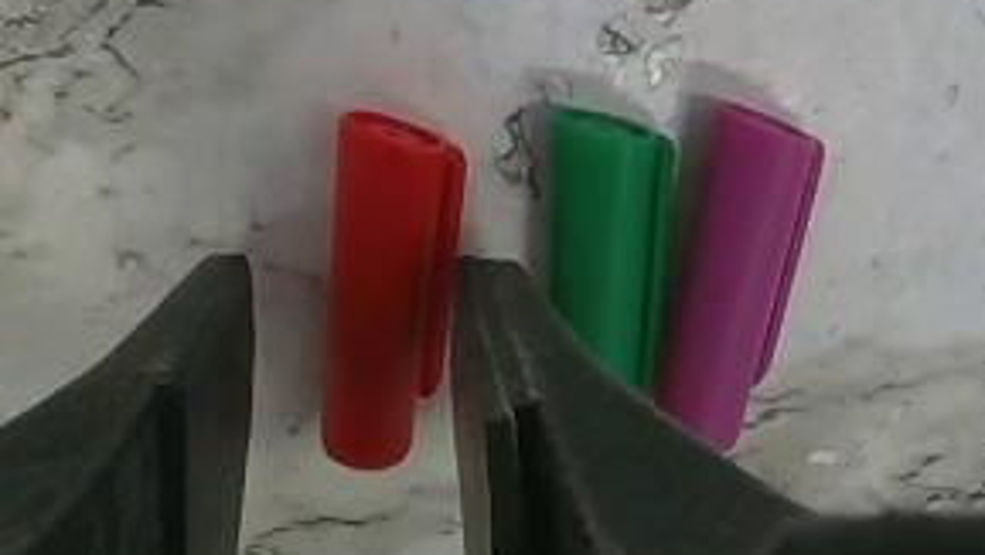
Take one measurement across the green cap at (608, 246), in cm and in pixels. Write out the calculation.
Actual size ≈ 1.3 cm
Edges: (551, 244), (666, 249)
Size in the image = sqrt((666 - 551)^2 + (249 - 244)^2) = 115 px
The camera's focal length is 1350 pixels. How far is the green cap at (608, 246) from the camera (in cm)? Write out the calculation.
Depth = focal length * actual size / size in the image = 1350 * 1.3 / 115 = 15.3 cm
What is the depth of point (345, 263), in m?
0.151
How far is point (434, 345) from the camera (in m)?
0.158
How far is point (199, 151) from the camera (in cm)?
15.1
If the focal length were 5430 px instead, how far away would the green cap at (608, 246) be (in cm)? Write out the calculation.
Depth = focal length * actual size / size in the image = 5430 * 1.3 / 115 = 61.4 cm
